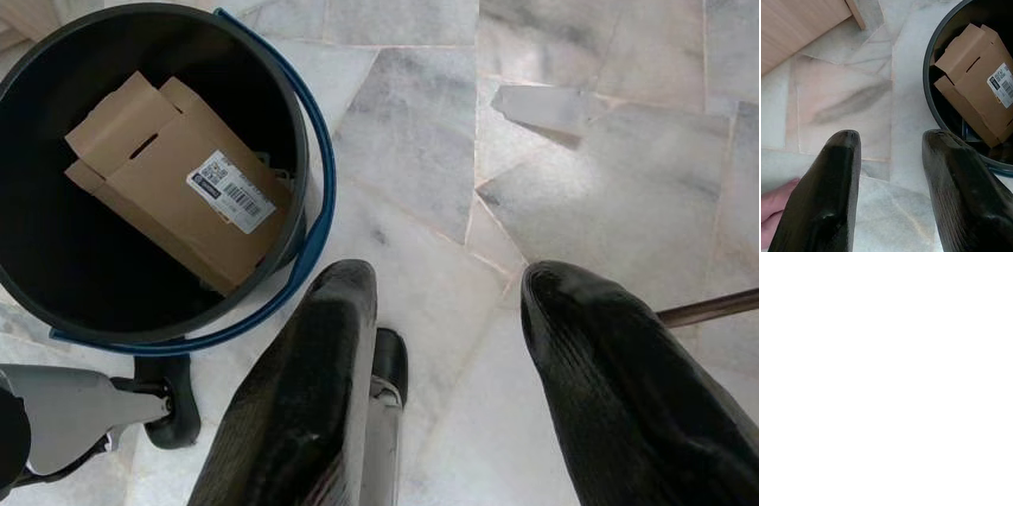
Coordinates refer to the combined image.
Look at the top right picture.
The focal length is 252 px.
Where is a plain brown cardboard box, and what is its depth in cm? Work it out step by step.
Location: (984, 92)
Endpoints: (956, 109), (1012, 60)
Size in the image = sqrt((1012 - 956)^2 + (109 - 60)^2) = 74 px
Physical size ≈ 15.4 cm
Distance from the camera = focal length * physical size / size in the image = 252 * 15.4 / 74 = 52.4 cm
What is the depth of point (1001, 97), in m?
0.525
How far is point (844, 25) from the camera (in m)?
0.759
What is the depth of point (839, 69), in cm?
75.0
